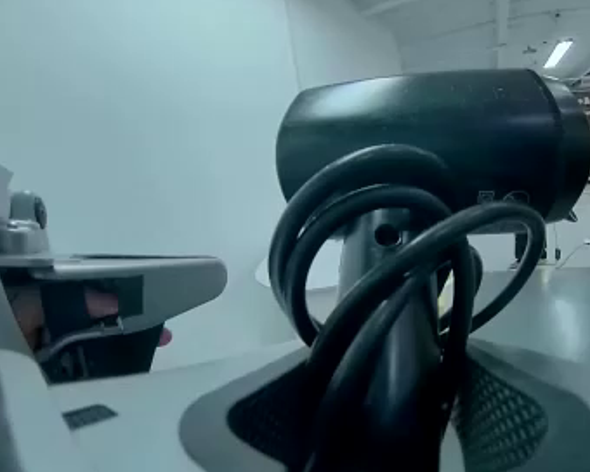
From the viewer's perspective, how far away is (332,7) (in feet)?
4.84

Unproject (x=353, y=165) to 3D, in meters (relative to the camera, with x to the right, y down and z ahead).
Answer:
(0.020, -0.025, 0.090)

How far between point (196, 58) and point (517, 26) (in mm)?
3654

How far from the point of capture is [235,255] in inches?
41.37

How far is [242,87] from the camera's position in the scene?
1033 millimetres

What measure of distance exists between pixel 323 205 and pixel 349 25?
2.28 m

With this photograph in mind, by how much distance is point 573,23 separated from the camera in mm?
1346

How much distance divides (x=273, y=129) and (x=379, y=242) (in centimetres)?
119.2

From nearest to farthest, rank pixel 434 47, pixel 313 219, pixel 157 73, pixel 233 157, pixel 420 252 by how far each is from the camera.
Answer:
pixel 420 252
pixel 313 219
pixel 157 73
pixel 233 157
pixel 434 47

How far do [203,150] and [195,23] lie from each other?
49.4cm

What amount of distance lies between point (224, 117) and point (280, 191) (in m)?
0.40

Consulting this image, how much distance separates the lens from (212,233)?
98.5cm

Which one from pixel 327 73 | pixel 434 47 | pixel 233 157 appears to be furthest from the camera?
pixel 434 47

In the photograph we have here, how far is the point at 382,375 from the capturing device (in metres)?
0.08

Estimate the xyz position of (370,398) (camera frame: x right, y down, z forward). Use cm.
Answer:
(2.2, 5.6, 8.1)

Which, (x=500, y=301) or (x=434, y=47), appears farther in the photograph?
(x=434, y=47)

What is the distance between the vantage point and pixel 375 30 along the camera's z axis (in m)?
2.01

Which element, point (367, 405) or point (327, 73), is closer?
point (367, 405)

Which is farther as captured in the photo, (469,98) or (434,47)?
(434,47)

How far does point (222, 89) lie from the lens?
3.196ft

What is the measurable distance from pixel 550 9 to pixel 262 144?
3525 millimetres

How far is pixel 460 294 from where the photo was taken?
0.08m

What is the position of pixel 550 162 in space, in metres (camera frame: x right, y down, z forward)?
(0.105, -0.030, 0.071)
